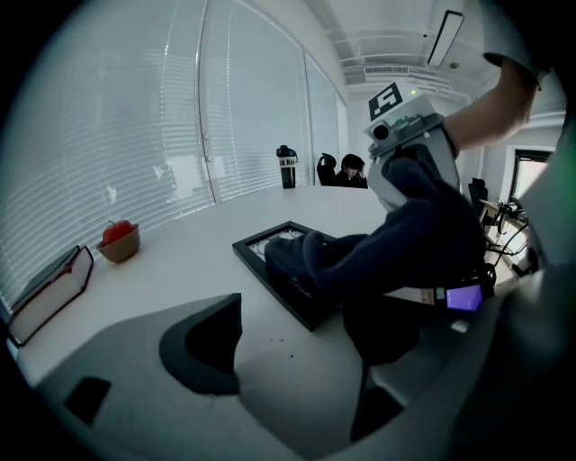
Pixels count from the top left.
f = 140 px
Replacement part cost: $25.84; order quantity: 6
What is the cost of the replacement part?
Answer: $25.84
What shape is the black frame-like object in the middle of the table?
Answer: Rectangular
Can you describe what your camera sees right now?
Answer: A white table stands beside windows with closed blinds, holding a book, a small bowl with something red in it, a dark bottle and a black rectangular tray or frame. An arm reaches in from the right with a grey device around the hand, and a dark gloved-looking shape extends over the black frame. Parts of a gripper show along the bottom edge, and a room with a ceiling light is in the background.
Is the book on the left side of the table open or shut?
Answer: The book is shut.
Does the camera see point (328, 321) at a greater distance than the black bottle at pixel (287, 167)?
Answer: No
